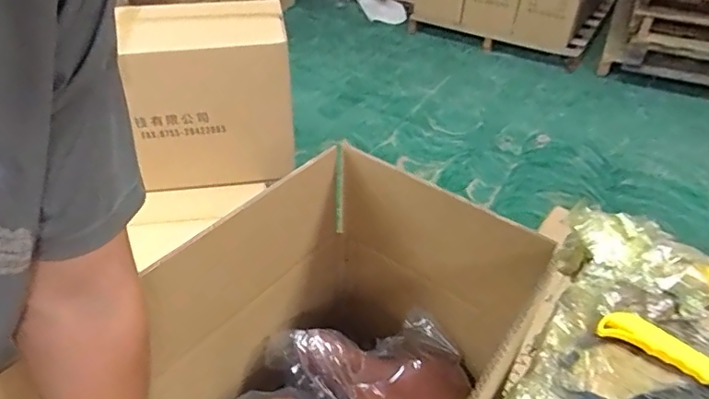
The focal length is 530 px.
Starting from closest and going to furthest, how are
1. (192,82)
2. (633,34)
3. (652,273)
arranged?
(652,273) → (192,82) → (633,34)

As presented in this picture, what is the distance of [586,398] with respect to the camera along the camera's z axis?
1.816 feet

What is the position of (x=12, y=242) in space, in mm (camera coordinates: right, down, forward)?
(-192, 25, 291)

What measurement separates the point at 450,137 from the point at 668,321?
1.703m

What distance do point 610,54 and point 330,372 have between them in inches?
97.87

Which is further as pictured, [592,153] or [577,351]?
[592,153]

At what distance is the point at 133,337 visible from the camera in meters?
0.394

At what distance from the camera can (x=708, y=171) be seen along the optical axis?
2.090 meters

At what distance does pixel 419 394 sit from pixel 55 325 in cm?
44.3

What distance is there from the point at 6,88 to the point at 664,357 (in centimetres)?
65.0

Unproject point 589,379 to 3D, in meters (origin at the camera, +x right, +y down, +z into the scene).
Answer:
(0.256, 0.196, 0.569)

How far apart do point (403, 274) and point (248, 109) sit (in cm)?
73.4

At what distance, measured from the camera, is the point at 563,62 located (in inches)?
104.21

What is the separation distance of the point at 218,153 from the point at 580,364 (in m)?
0.984

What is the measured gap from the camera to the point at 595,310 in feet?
2.069

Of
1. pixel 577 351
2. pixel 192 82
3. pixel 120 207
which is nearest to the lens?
pixel 120 207

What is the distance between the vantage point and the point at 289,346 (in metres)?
0.735

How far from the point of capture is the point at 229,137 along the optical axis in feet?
4.304

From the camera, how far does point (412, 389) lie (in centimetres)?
65.5

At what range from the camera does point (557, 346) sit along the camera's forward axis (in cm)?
59.5

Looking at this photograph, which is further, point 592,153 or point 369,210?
point 592,153

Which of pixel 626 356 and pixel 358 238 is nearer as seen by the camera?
pixel 626 356

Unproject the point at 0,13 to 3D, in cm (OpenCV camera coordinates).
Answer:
(-14.6, -7.6, 22.0)
